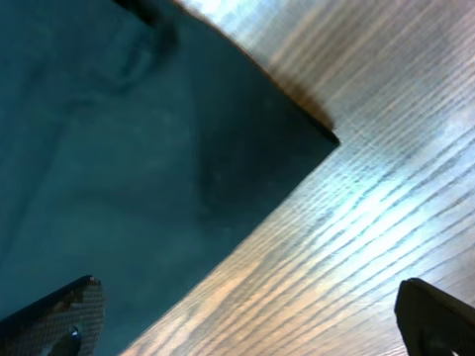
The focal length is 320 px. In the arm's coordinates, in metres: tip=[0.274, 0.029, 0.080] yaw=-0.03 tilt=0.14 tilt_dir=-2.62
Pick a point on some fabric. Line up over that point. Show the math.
Fabric: at (128, 146)
Where the gripper would land: (270, 161)
Error right in the picture ~ -0.081 m
Error up in the picture ~ 0.004 m
Picture right, in the arm's axes = (cos(yaw), sin(yaw)) = (cos(-0.03), sin(-0.03)) = (1.000, -0.030)
Picture up, in the arm's axes = (-sin(yaw), cos(yaw)) = (0.030, 1.000)
Move = error right * picture right + error up * picture up = -0.081 * (1.000, -0.030) + 0.004 * (0.030, 1.000) = (-0.081, 0.006) m
New position = tip + move = (0.274, 0.029) + (-0.081, 0.006) = (0.193, 0.035) m
Distance to move = sqrt((-0.081)**2 + 0.006**2) = 0.081 m
Lined up before moving (within 0.02 m)? 0.081 >= 0.02, so no
